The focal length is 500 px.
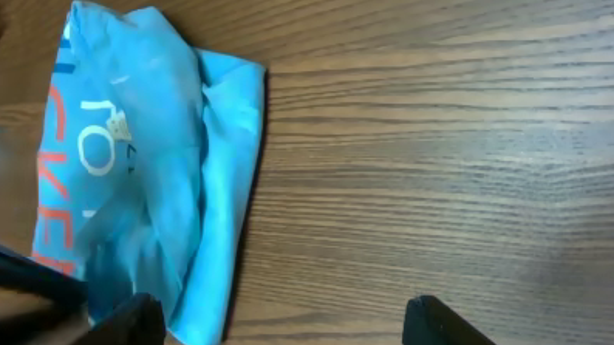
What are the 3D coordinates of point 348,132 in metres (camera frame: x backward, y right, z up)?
(-0.316, 0.026, 0.026)

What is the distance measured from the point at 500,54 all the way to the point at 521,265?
113mm

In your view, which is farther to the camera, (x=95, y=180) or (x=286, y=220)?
(x=95, y=180)

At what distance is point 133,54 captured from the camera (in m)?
0.349

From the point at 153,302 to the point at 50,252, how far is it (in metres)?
0.354

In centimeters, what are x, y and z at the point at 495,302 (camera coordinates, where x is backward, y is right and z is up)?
(-27.8, 10.0, -6.9)

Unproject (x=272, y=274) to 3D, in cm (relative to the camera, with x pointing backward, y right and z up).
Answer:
(-34.3, -2.3, -6.8)

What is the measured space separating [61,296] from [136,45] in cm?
17.7

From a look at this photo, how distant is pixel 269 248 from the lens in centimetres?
34.4

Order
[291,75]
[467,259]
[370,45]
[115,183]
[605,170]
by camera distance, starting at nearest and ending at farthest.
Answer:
[605,170] < [467,259] < [370,45] < [291,75] < [115,183]

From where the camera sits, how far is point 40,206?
399 mm

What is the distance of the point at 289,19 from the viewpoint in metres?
0.336

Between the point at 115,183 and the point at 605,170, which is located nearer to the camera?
the point at 605,170

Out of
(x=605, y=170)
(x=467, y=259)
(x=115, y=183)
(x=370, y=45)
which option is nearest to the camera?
(x=605, y=170)

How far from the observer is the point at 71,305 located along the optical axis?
0.273 meters

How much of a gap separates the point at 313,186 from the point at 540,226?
13.3 centimetres

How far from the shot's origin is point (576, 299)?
0.853 feet

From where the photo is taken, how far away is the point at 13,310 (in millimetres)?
251

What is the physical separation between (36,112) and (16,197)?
87mm

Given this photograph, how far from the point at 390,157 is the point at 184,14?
200 millimetres

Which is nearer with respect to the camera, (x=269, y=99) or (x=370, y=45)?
(x=370, y=45)

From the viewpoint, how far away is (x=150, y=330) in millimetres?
89

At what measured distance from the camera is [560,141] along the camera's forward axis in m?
0.262
